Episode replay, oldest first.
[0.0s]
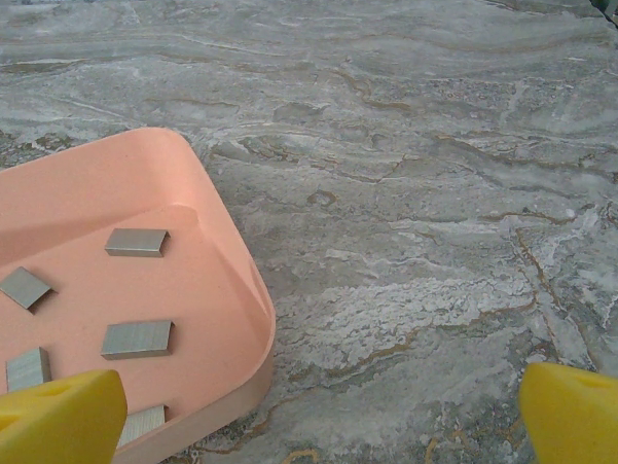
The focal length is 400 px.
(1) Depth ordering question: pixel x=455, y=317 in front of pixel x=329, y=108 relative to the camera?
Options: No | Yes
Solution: Yes
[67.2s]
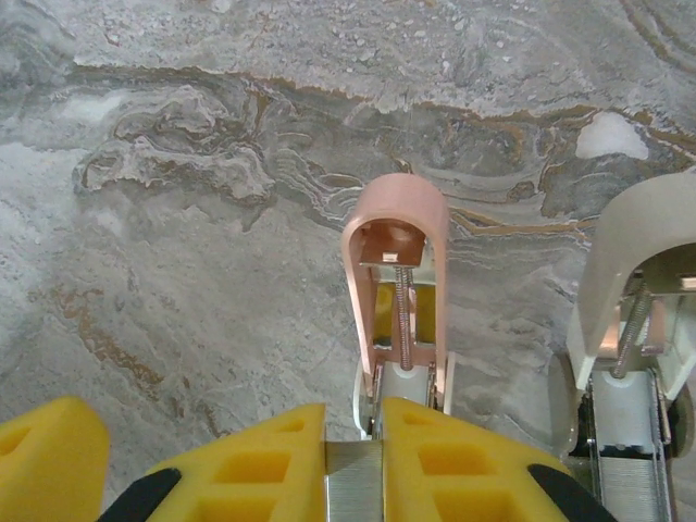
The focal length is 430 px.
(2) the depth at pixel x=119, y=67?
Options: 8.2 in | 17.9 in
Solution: 8.2 in
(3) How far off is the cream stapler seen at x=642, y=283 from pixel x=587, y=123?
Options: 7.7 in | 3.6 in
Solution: 3.6 in
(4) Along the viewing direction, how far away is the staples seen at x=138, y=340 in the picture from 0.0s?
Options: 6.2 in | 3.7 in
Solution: 6.2 in
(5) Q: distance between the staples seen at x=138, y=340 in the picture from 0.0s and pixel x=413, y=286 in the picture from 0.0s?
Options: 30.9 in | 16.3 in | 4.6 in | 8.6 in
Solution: 4.6 in
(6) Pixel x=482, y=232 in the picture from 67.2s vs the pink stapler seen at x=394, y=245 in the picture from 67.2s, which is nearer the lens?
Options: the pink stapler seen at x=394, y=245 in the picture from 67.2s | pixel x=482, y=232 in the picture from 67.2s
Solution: the pink stapler seen at x=394, y=245 in the picture from 67.2s
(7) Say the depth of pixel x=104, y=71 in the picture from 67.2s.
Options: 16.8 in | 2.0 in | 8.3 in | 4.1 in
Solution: 8.3 in
